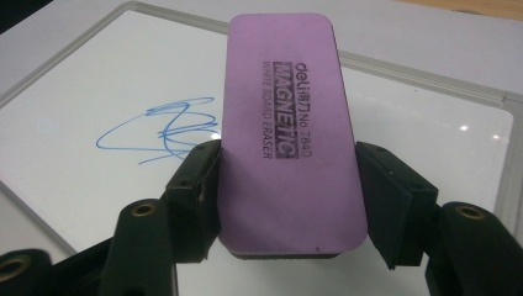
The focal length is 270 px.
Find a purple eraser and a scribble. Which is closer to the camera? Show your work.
Purple eraser: at (291, 207), depth: about 8.7 cm
Scribble: at (189, 122), depth: about 22.8 cm
Depths: 8.7 < 22.8
Answer: purple eraser
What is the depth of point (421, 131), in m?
0.191
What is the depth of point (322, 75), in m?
0.112
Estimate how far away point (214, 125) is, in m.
0.223
